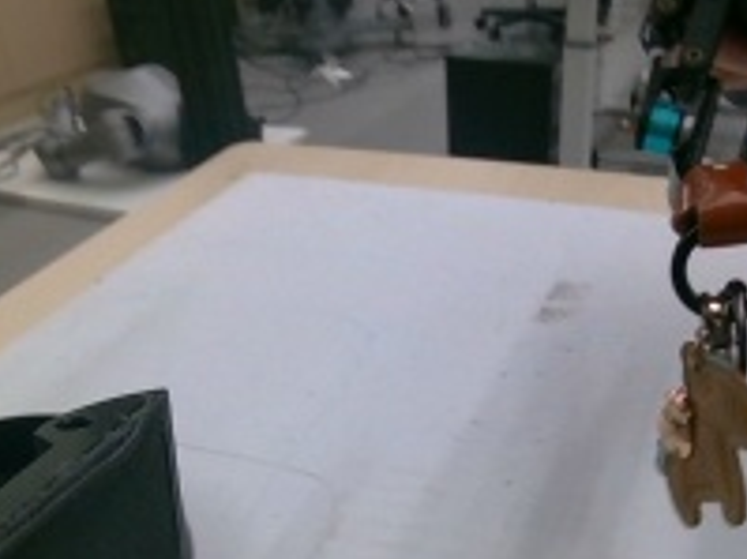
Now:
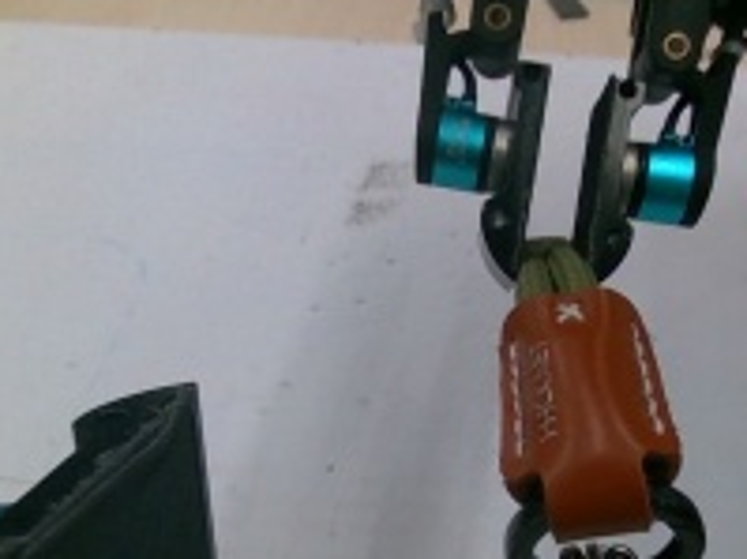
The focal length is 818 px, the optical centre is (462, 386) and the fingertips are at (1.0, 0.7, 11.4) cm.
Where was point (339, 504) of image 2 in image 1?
[514, 507]
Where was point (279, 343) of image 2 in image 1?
[473, 395]
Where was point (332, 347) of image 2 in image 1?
[515, 401]
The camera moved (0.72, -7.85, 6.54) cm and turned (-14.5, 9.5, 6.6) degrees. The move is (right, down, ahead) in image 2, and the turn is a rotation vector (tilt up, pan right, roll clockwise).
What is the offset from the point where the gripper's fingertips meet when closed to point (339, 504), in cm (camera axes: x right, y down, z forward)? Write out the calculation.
Same point in image 1: (514, 507)
Lens distortion: small
Without the rotation = (514, 507) rotated by (14.5, -9.5, -6.6) degrees = (379, 300)
Shift in y = 300 - 504 = -204 px
Pixels from centre = 300 - 386 = -86 px
Depth = (focal length · move down - pixels from centre · move ahead) / shift = (818 · (-7.85) - (-86) · 6.54) / (-204) = (-6421.3 - (-562.44)) / (-204) = -5858.86 / (-204) = 28.7 cm
Right of the camera = (x - centre x) · depth / focal length = (339 - 462) · 28.7 / 818 = -4.3 cm
Down from the camera = (y - centre y) · depth / focal length = (504 - 386) · 28.7 / 818 = 4.1 cm
From the fingertips = (right, down, depth) - fingertips = (-4.3, 4.1, 28.7) - (1.0, 0.7, 11.4) = (-5.3, 3.4, 17.3) cm
Between the fingers? no
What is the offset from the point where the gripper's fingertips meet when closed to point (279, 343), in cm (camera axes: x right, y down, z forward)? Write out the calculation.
Same point in image 1: (473, 395)
Lens distortion: small
Without the rotation = (473, 395) rotated by (14.5, -9.5, -6.6) degrees = (323, 190)
Shift in y = 190 - 343 = -153 px
Pixels from centre = 190 - 386 = -196 px
Depth = (focal length · move down - pixels from centre · move ahead) / shift = (818 · (-7.85) - (-196) · 6.54) / (-153) = (-6421.3 - (-1281.84)) / (-153) = -5139.46 / (-153) = 33.6 cm
Right of the camera = (x - centre x) · depth / focal length = (279 - 462) · 33.6 / 818 = -7.5 cm
Down from the camera = (y - centre y) · depth / focal length = (343 - 386) · 33.6 / 818 = -1.8 cm
From the fingertips = (right, down, depth) - fingertips = (-7.5, -1.8, 33.6) - (1.0, 0.7, 11.4) = (-8.5, -2.5, 22.2) cm
Between the fingers? no
